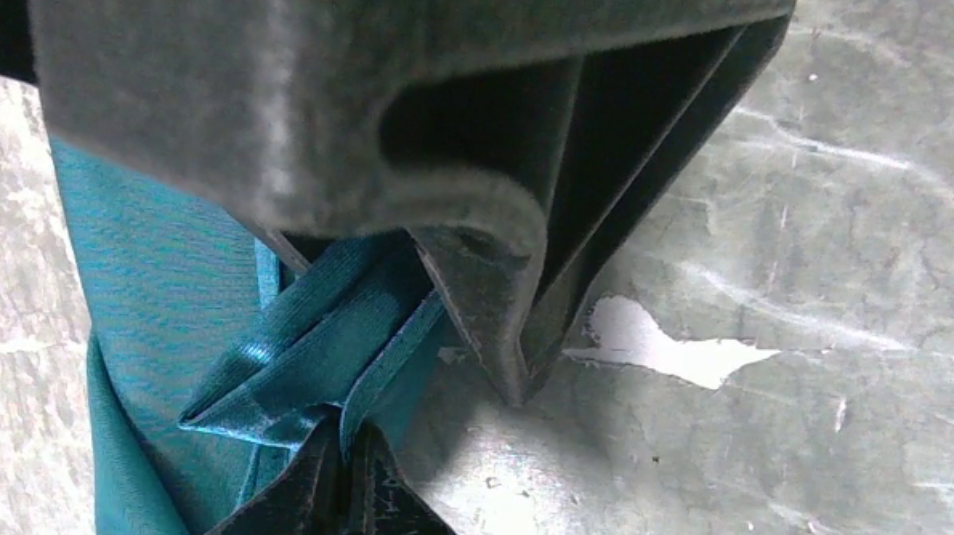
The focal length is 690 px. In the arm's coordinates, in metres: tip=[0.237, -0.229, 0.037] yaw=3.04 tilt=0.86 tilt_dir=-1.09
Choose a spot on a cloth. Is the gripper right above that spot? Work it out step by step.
Cloth: pixel (206, 415)
Where the gripper would land: (415, 408)
Gap right in the image: about -0.003 m
Gap up in the image: about 0.013 m
Image right, in the arm's axes = (cos(yaw), sin(yaw)) = (cos(3.04), sin(3.04)) = (-0.995, 0.101)
Image up, in the arm's axes = (-sin(yaw), cos(yaw)) = (-0.101, -0.995)
Move = gap right * image right + gap up * image up = -0.003 * (-0.995, 0.101) + 0.013 * (-0.101, -0.995) = (0.002, -0.013) m
New position = tip + move = (0.237, -0.229) + (0.002, -0.013) = (0.239, -0.242) m
Distance to move = sqrt(0.002^2 + (-0.013)^2) = 0.013 m
Lined up (within 0.02 m)? 0.013 < 0.02, so yes
